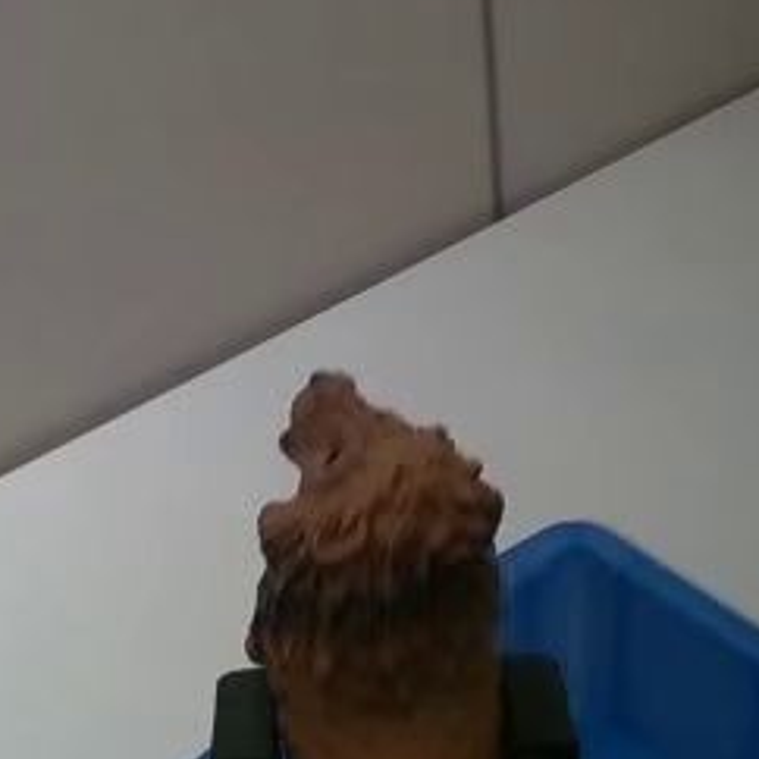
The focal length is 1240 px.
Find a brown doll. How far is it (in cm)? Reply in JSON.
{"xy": [374, 610], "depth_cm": 15.3}
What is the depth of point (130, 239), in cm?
52.1
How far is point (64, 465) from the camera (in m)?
0.508
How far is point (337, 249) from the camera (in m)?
0.601
